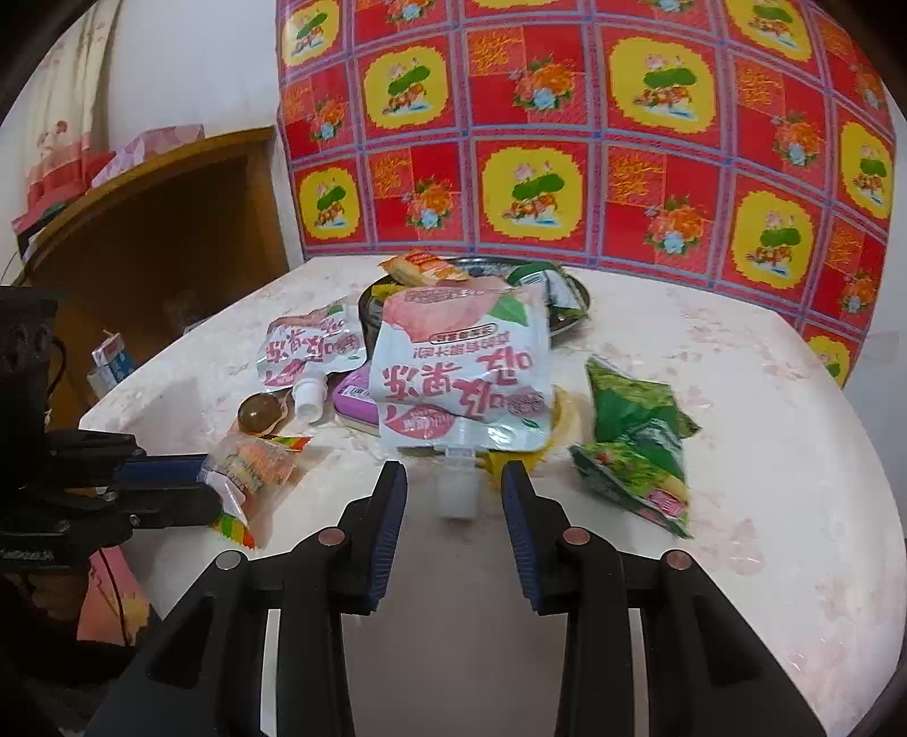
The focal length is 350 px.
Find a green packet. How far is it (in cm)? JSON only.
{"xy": [634, 459], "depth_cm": 10.6}
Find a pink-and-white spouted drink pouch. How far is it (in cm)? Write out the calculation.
Pixel: (461, 372)
Opposite edges: (371, 371), (549, 367)
Size in the image = sqrt((549 - 371)^2 + (371 - 367)^2) = 178 px
Real size ≈ 6.7 cm
Depth = focal length * real size / size in the image = 350 * 6.7 / 178 = 13.2 cm
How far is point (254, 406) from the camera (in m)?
0.166
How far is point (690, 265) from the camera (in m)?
0.310
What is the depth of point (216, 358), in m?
0.245
